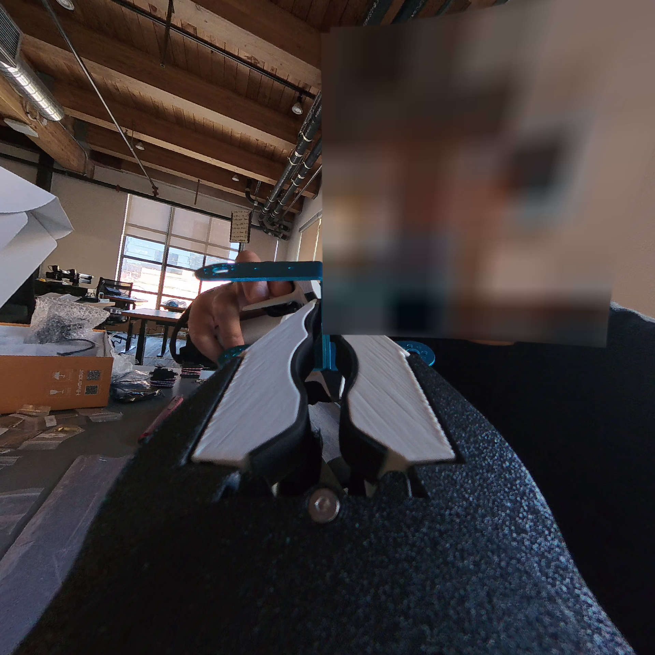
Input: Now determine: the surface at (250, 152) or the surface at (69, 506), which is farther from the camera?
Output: the surface at (250, 152)
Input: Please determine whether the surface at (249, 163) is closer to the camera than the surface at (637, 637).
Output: no
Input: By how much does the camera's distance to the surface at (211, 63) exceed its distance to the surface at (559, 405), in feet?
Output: 8.9 feet
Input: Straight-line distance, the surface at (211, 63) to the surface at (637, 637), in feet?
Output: 14.4 feet
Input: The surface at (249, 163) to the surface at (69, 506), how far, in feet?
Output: 17.4 feet
